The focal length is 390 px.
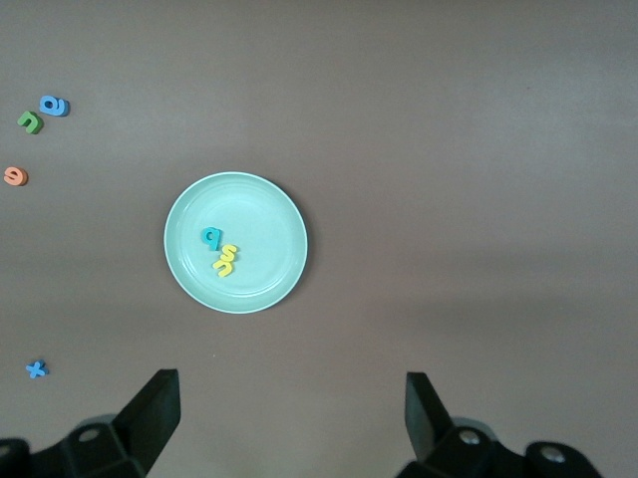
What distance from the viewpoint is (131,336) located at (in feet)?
1.927

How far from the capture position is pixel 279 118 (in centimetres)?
52.4

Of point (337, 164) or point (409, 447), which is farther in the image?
point (409, 447)

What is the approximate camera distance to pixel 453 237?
0.547 m

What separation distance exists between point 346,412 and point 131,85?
1.875 feet

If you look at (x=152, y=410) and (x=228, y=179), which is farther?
(x=228, y=179)

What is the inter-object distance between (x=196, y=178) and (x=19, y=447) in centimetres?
46.2

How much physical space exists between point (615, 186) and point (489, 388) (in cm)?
34.1

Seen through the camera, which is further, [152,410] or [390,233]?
[390,233]

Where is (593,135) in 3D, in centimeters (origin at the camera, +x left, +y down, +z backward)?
(-36.8, -14.2, -51.7)

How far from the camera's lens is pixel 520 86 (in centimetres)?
50.8

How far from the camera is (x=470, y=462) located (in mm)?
95

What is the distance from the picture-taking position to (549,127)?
517 millimetres

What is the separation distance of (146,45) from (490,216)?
52.6 cm

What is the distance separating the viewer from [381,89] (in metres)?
0.514

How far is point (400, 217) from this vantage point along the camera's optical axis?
1.784 feet

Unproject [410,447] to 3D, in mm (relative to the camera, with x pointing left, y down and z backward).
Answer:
(-141, 329, -607)
